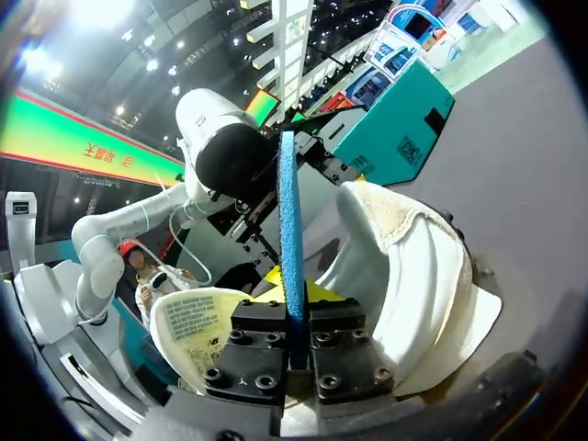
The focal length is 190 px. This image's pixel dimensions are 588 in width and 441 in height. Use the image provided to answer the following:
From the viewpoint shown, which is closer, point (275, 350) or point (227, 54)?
point (275, 350)

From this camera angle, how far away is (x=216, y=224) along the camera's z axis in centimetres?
260.7

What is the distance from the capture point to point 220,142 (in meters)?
0.143

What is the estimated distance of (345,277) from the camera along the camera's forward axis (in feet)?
0.401

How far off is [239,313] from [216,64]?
6.790 m

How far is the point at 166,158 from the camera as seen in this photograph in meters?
5.117

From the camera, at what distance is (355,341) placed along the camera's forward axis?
6.3 cm

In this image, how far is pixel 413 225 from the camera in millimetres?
79

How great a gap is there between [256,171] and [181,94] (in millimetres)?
6428

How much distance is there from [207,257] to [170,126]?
4.888 meters

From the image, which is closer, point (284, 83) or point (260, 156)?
point (260, 156)

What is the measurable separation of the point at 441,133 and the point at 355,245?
1.182 ft

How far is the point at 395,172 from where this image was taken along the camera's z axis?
1.081 ft

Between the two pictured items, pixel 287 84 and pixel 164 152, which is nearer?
pixel 164 152

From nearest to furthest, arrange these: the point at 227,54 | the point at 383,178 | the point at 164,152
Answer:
the point at 383,178 → the point at 227,54 → the point at 164,152

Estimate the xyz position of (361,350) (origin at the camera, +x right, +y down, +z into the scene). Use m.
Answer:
(0.024, 0.053, 0.057)

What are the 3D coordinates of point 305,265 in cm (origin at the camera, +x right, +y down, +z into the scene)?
(1.9, 14.4, 50.4)

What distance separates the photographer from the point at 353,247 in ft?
0.392

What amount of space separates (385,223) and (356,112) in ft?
10.188

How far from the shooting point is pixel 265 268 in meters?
0.175

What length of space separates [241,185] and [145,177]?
6642 millimetres

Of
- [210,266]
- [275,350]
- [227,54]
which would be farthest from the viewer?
[227,54]

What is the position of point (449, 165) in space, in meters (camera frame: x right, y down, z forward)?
(0.221, -0.067, 0.215)
